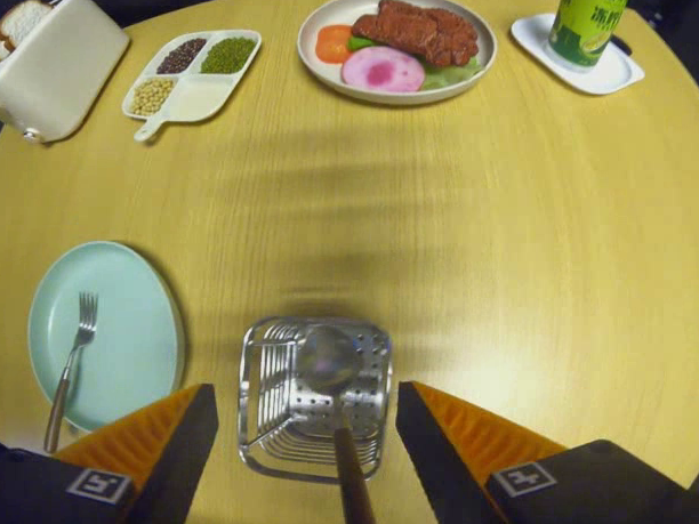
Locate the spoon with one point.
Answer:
[329,360]

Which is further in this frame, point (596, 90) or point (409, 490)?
point (596, 90)

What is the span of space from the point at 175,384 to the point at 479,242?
0.872 feet

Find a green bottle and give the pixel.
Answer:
(587,3)

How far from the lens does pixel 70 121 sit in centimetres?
35.4

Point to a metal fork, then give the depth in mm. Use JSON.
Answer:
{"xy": [71, 365], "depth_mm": 271}

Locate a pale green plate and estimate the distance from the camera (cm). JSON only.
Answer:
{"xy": [127, 347], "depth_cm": 28.1}

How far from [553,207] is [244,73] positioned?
0.347m

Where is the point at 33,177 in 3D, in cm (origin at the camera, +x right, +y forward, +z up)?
(-43.4, 37.0, 13.3)

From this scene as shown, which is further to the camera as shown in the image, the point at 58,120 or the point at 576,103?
the point at 58,120

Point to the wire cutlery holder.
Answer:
[266,394]

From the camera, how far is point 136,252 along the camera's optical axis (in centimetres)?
31.0

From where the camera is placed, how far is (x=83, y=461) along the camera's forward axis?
0.230 ft

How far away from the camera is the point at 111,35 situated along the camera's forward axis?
1.206ft

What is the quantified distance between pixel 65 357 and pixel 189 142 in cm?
28.6

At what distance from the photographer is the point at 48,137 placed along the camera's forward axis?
1.167ft

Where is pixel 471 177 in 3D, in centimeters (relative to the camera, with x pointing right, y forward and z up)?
(9.9, 28.4, 7.6)

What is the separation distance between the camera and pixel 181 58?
36.2 cm

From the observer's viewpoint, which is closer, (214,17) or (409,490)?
(409,490)

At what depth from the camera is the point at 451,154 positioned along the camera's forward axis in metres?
0.291

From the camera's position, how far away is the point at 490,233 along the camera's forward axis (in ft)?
0.886

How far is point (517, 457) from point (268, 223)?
26.2 cm
